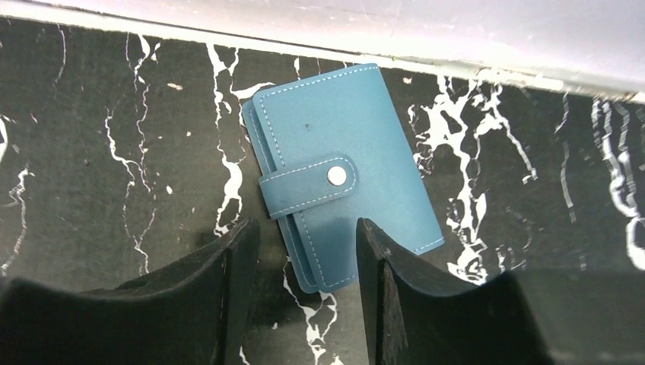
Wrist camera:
**Question:** Tell me by how much pixel (x=602, y=190) is farther from the camera than pixel (x=461, y=285). (in cm) Tell me briefly.
**Answer:** 14.7 cm farther.

**Question:** What's nearer the camera in this picture, pixel (x=430, y=57) or pixel (x=262, y=195)? Tell me briefly.
**Answer:** It looks like pixel (x=262, y=195) is nearer.

**Question:** Give me the depth of pixel (x=357, y=39). (in cm) Tell me briefly.
**Answer:** 19.5 cm or so.

**Question:** Depth to pixel (x=610, y=46), please. (in cm) Tell me briefly.
**Answer:** Approximately 21.8 cm.

**Question:** Give me the range from the camera to pixel (x=587, y=257). (in cm) Tell me briefly.
**Answer:** Close to 21.4 cm.

**Question:** Please give distance of pixel (x=610, y=46) from pixel (x=461, y=285). (in cm) Tell me briefly.
**Answer:** Roughly 24.2 cm.

